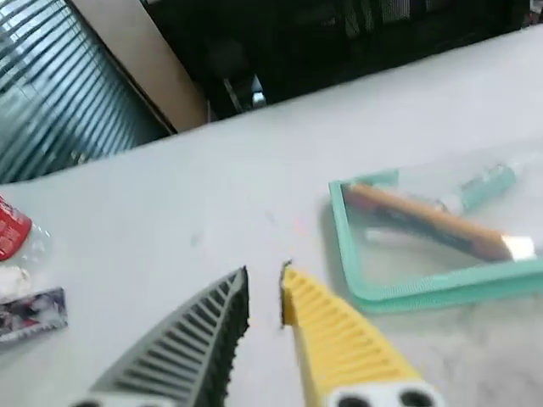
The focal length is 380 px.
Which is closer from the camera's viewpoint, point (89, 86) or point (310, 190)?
point (310, 190)

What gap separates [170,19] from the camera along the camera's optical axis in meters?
1.315

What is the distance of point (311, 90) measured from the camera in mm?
671

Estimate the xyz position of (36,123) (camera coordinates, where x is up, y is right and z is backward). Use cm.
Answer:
(16.7, -48.3, -78.9)

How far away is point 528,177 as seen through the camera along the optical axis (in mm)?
306

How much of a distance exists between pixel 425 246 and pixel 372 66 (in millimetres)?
440

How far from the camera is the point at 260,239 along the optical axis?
0.346m

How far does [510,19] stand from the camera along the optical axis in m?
0.598

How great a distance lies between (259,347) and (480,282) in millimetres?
152

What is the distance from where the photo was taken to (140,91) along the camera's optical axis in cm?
97.4

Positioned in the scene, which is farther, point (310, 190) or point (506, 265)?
point (310, 190)

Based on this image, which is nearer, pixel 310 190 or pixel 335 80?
pixel 310 190

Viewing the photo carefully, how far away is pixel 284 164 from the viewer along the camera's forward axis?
0.413 meters

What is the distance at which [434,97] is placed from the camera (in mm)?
419

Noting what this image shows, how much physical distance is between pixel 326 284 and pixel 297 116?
24.7 centimetres

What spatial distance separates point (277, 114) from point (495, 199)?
27.5cm

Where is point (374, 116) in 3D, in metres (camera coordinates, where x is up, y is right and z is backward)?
(0.098, 0.113, -0.426)
